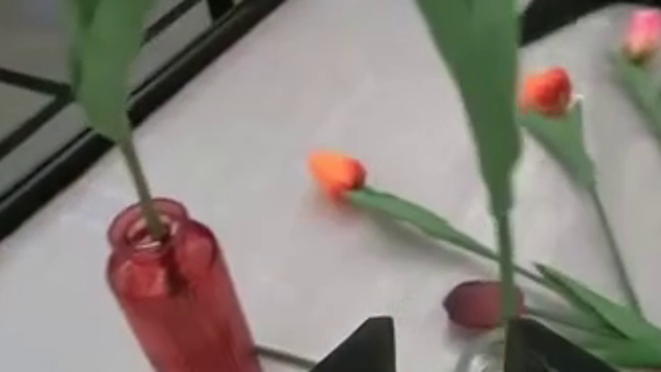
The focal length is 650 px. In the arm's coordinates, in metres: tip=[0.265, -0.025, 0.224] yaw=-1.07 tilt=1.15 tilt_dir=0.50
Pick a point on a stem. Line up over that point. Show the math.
Stem: at (157, 230)
Where the gripper would land: below the picture
Offset right in the picture ≈ -0.111 m
Offset up in the picture ≈ 0.137 m
Picture right, in the arm's axes = (cos(yaw), sin(yaw)) = (cos(-1.07), sin(-1.07)) = (0.480, -0.877)
Picture up, in the arm's axes = (-sin(yaw), cos(yaw)) = (0.877, 0.480)
Move = offset right × picture right + offset up × picture up = -0.111 × (0.480, -0.877) + 0.137 × (0.877, 0.480) = (0.067, 0.163) m
Target = tip + move = (0.265, -0.025) + (0.067, 0.163) = (0.332, 0.138) m
Length of the move = √(0.067² + 0.163²) = 0.176 m
Lined up already (within 0.02 m)? 0.176 ≥ 0.02, so no
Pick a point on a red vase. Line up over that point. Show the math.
Red vase: at (167, 274)
Where the gripper would land: below the picture
Offset right in the picture ≈ -0.109 m
Offset up in the picture ≈ 0.127 m
Picture right, in the arm's axes = (cos(yaw), sin(yaw)) = (cos(-1.07), sin(-1.07)) = (0.480, -0.877)
Picture up, in the arm's axes = (-sin(yaw), cos(yaw)) = (0.877, 0.480)
Move = offset right × picture right + offset up × picture up = -0.109 × (0.480, -0.877) + 0.127 × (0.877, 0.480) = (0.059, 0.157) m
Target = tip + move = (0.265, -0.025) + (0.059, 0.157) = (0.324, 0.132) m
Length of the move = √(0.059² + 0.157²) = 0.168 m
Lined up already (within 0.02 m)? 0.168 ≥ 0.02, so no
